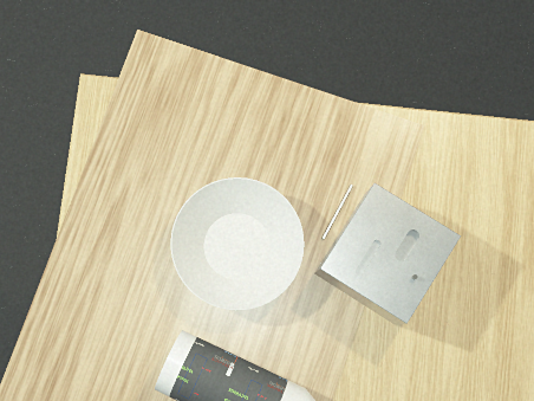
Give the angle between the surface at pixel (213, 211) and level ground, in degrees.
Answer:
43°
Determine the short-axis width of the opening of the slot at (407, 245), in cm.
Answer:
1.1 centimeters
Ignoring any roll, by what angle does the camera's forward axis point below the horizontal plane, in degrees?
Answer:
81°
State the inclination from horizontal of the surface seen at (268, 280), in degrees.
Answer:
44°
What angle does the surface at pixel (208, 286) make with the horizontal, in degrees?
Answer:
44°
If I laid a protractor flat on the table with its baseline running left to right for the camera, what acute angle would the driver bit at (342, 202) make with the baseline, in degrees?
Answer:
62°
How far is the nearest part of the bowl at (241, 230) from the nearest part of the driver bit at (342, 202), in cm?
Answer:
3.6 centimeters
